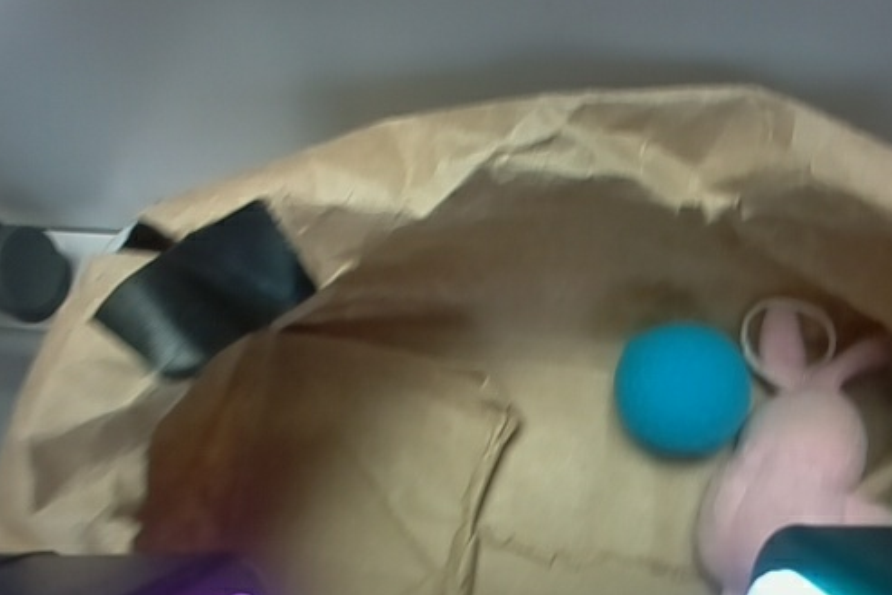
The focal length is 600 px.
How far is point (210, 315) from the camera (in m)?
0.116
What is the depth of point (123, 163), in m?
0.220
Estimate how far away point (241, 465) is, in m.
0.210
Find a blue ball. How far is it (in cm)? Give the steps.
Position in the image: (684, 387)
Opposite edges: (614, 390), (751, 390)
Apparent span = 751 - 614 = 137 px
Physical span ≈ 3.9 cm
Distance from the camera = focal length * physical span / apparent span = 600 * 3.9 / 137 = 17.1 cm
